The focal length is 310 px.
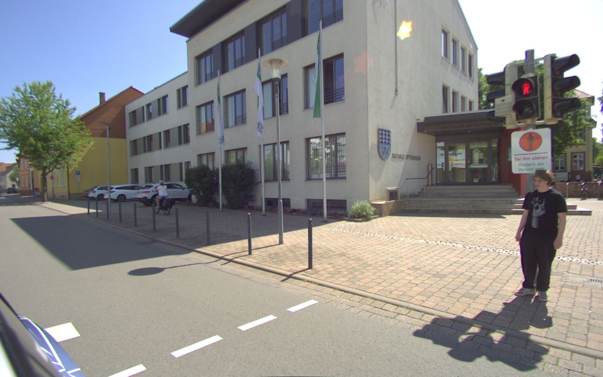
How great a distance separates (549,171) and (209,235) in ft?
28.2

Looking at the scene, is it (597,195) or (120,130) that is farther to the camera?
(120,130)

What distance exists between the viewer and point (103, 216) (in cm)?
1695

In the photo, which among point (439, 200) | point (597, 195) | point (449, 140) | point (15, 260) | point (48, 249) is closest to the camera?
point (15, 260)

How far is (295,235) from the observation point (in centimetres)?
936

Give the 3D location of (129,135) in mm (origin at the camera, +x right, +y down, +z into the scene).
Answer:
(-19960, -6069, 37488)

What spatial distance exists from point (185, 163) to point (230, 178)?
14.1 m

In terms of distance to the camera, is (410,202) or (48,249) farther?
(410,202)

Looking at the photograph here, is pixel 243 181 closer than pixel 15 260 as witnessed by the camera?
No

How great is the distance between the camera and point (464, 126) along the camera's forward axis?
49.0ft

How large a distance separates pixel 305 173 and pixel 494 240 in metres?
8.53

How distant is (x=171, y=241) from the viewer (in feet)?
29.7

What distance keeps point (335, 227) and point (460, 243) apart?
3919mm

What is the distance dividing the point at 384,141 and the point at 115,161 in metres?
35.3

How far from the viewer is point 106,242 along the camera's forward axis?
30.7 ft

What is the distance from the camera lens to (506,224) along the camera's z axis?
9872 mm

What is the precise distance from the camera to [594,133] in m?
48.8

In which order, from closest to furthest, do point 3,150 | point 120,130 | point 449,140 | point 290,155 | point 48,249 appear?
point 48,249 < point 290,155 < point 449,140 < point 3,150 < point 120,130

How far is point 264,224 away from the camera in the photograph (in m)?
11.6

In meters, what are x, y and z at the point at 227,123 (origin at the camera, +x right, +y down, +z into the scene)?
(-4.34, -3.84, 19.51)

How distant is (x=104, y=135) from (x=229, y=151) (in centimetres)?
2566

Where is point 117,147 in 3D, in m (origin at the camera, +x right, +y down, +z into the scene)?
(-21.56, -4.66, 37.76)

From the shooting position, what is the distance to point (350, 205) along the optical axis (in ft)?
42.7
